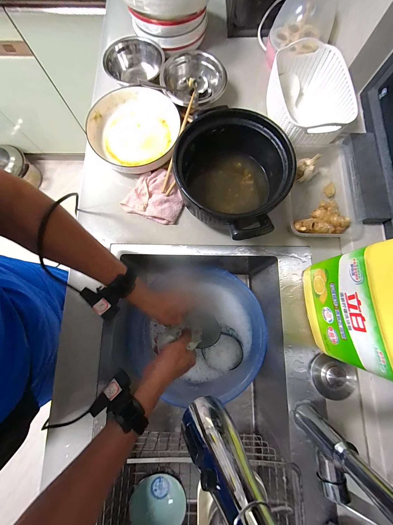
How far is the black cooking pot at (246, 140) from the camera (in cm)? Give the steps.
Edges: (236, 108), (236, 240)
Real span ~ 27.7 cm
Span in the image = 240 - 108 = 132 px
Focal length ~ 200 px
Depth = focal length * real span / span in the image = 200 * 27.7 / 132 = 42.0 cm
